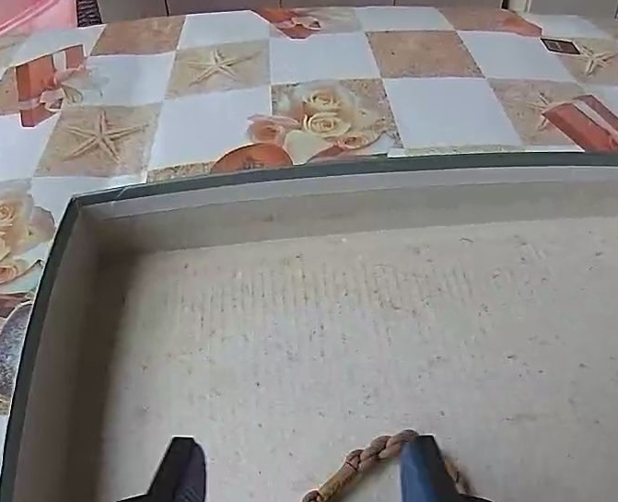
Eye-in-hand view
Prompt: depth check: the chequered glossy bench @ (205, 119) beyond point (212, 318)? (Y/N)
Response: Y

Prompt: the depth at point (541, 492)? Reply in plain English.
Response: 155 millimetres, roughly.

Prompt: Compute the depth of point (197, 106) in camera coordinates. Reply in plain English.
Response: I'd estimate 312 millimetres.

Prompt: How far do you reckon the chequered glossy bench @ (205, 119) is from point (541, 492)? Reply in plain English.
Response: Just about 243 millimetres.

